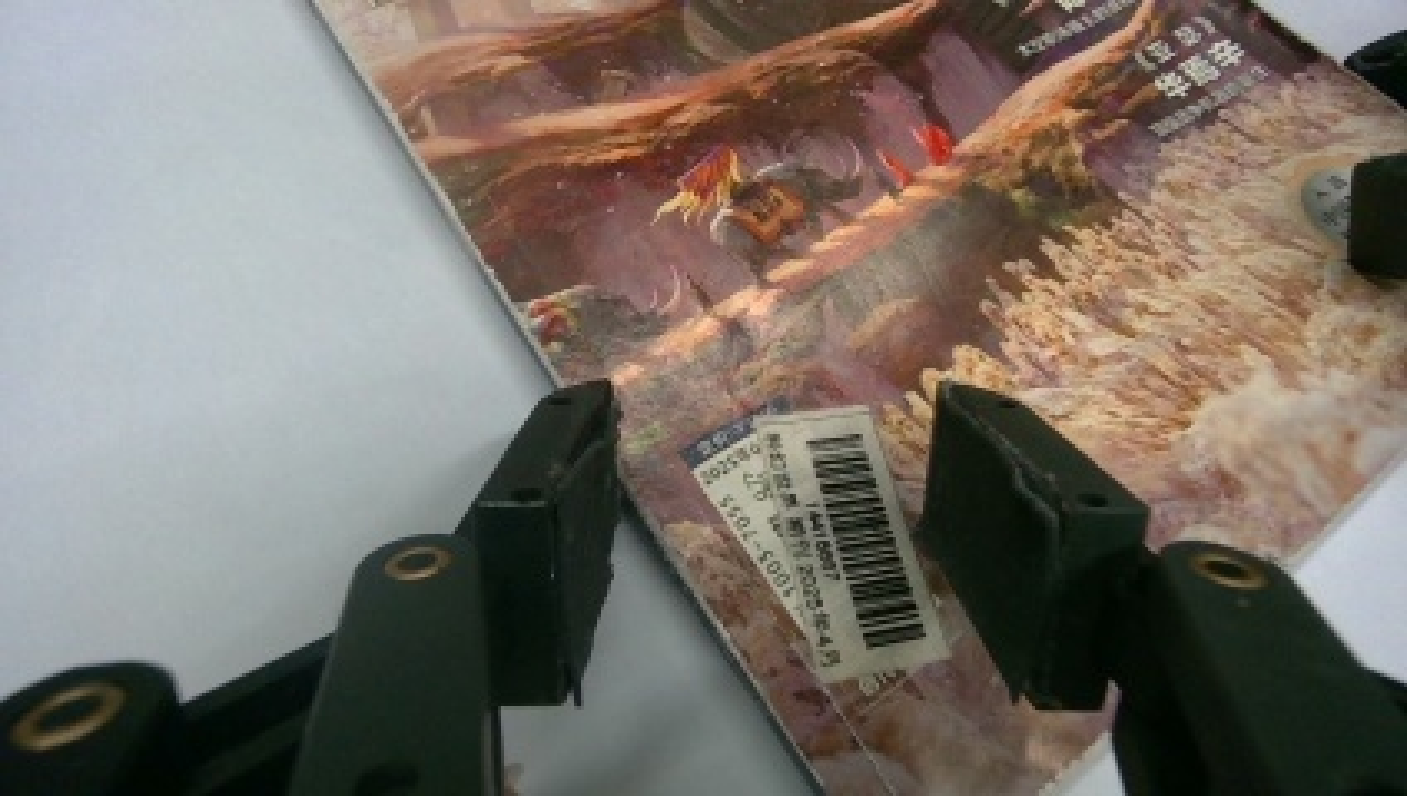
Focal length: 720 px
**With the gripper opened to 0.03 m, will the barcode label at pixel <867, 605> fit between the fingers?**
Yes

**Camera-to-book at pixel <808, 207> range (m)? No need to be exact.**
0.13 m

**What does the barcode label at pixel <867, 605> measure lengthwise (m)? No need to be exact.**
0.03 m

